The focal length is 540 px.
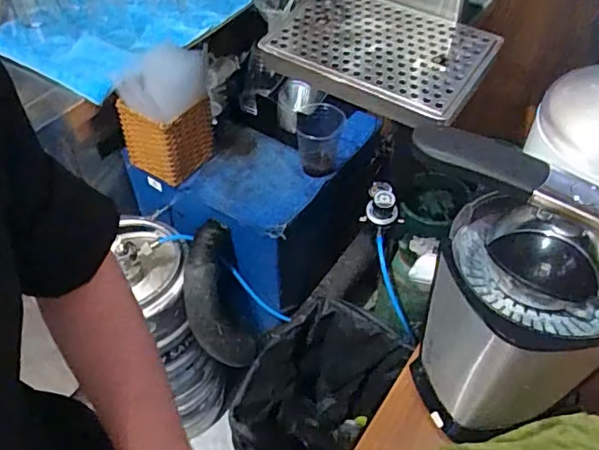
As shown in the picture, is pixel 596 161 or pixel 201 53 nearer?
pixel 596 161

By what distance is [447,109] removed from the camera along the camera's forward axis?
539 millimetres

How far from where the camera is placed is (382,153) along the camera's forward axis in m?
1.09

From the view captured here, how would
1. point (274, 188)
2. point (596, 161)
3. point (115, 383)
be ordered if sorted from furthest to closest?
point (274, 188) → point (596, 161) → point (115, 383)

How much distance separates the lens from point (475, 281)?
466 mm

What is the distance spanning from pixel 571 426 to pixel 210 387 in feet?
2.77

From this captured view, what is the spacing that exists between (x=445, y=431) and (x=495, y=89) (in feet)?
2.06

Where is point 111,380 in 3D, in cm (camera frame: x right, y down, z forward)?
(-12.6, 10.4, 36.6)

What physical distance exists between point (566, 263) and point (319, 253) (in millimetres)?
753

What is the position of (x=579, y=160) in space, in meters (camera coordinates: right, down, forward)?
(0.270, -0.063, 0.519)

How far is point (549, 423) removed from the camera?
1.757 feet

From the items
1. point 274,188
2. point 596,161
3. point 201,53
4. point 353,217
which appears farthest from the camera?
point 353,217

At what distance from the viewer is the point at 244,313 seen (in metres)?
1.03

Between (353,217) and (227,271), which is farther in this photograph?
(353,217)

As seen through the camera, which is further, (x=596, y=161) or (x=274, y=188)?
(x=274, y=188)

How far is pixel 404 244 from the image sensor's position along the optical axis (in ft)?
3.19

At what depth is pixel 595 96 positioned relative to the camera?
55.8cm

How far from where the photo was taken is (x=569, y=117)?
21.40 inches

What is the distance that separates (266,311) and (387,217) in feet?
1.03

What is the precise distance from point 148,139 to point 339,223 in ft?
1.39

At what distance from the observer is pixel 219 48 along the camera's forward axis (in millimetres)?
1078

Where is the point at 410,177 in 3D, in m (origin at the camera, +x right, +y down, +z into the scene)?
(0.205, -0.087, 0.991)

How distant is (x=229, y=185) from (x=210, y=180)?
36 millimetres
